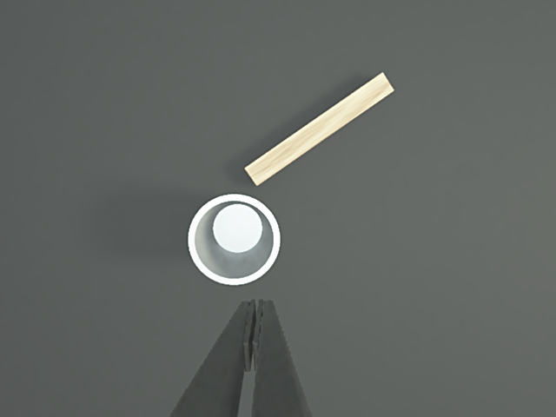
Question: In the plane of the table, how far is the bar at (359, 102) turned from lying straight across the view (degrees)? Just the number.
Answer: 35

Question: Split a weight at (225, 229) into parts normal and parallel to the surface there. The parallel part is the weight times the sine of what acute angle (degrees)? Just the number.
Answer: 0

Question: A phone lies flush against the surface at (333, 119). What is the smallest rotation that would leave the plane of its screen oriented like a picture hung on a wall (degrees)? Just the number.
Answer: 90

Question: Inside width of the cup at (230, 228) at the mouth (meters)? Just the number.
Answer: 0.046

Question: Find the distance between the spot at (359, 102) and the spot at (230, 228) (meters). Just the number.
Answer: 0.129

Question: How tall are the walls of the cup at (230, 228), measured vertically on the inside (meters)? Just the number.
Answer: 0.055

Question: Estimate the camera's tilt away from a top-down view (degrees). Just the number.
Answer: 6

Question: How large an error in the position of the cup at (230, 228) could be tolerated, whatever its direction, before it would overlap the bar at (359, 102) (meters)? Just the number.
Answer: 0.011

